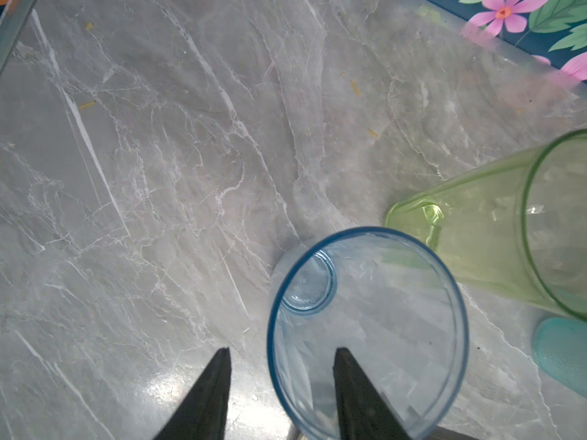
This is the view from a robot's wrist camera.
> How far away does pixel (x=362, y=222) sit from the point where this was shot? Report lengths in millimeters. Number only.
248
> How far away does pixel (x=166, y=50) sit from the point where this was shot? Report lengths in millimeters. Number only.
229
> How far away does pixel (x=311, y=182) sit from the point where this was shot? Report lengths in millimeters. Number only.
243
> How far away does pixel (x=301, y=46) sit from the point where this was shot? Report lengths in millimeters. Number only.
249
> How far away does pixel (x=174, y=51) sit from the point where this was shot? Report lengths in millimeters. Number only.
230
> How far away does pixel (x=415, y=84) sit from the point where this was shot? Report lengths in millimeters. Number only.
266
